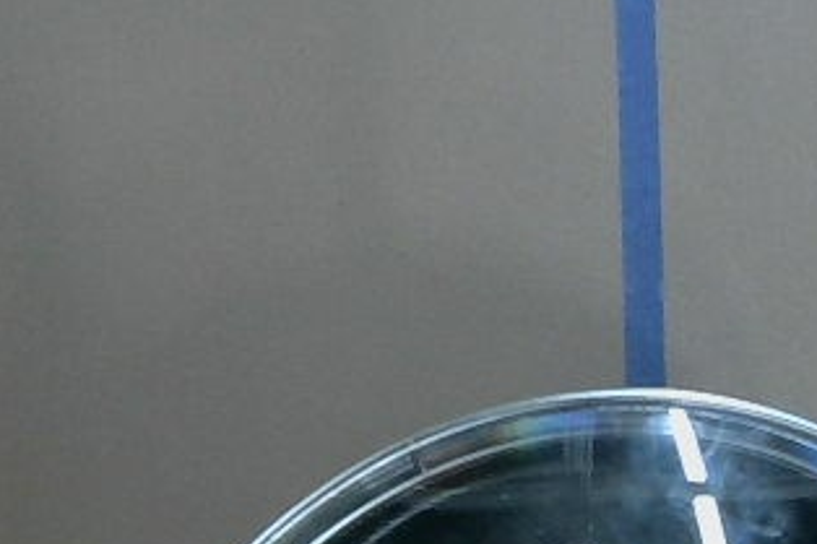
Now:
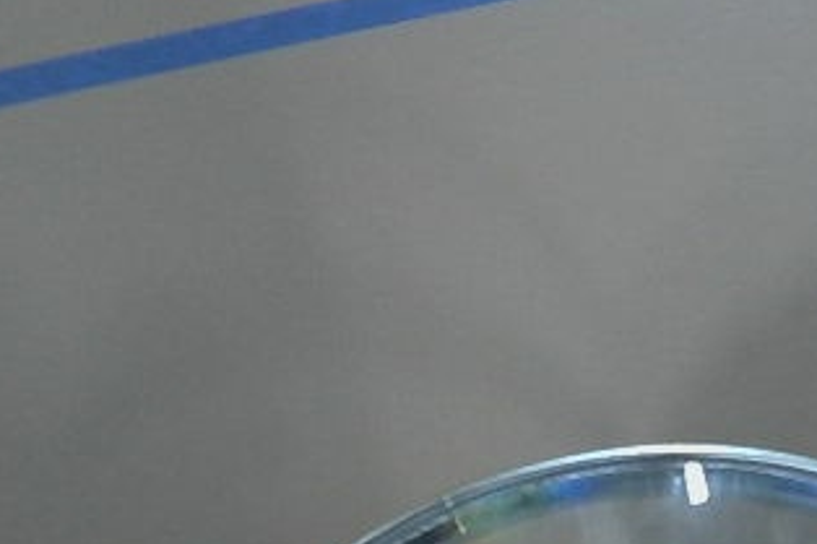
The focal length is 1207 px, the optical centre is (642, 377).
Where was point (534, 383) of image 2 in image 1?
out of view
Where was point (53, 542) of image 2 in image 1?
out of view
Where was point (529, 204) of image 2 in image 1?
out of view
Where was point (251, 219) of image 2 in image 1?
out of view
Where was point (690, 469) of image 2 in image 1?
moved
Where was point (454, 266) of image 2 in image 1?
out of view
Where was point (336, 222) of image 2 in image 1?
out of view
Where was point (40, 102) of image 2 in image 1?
out of view
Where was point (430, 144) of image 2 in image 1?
out of view
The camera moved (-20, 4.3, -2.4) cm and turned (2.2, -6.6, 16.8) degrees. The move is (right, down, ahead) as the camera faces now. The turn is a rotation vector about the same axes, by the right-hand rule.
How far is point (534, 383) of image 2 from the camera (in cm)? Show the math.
Same point in image 1: out of view, so can't triangulate
Depth ≈ 30.5 cm
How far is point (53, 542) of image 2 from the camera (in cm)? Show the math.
Same point in image 1: out of view, so can't triangulate
Depth ≈ 30.0 cm
